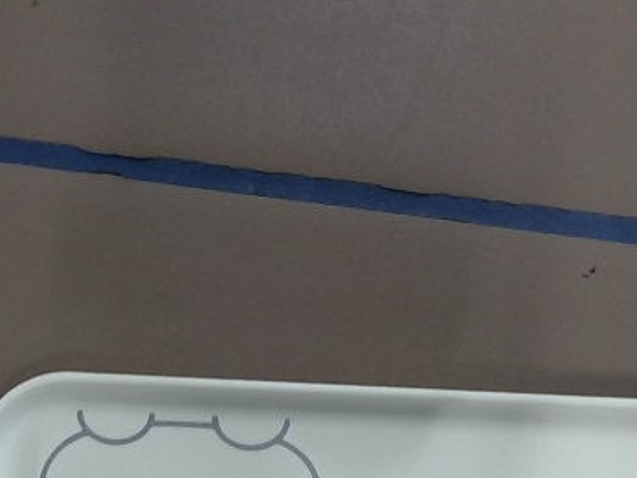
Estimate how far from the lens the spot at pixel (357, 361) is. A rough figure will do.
12 in.
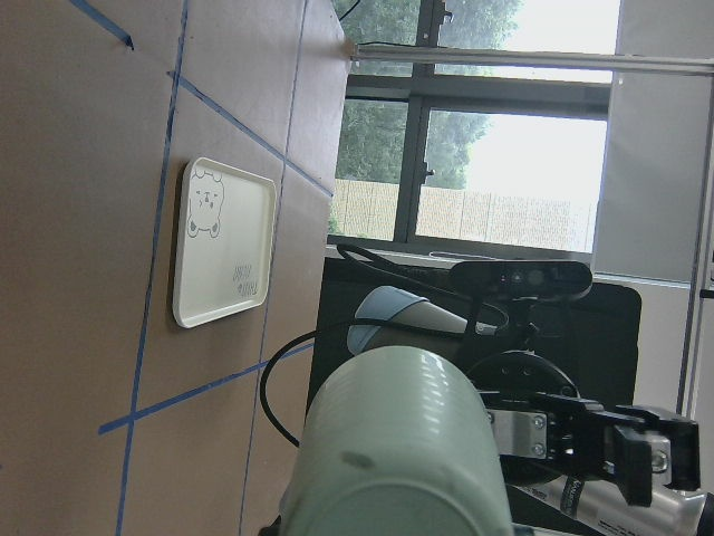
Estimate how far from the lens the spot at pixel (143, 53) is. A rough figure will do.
21 in.
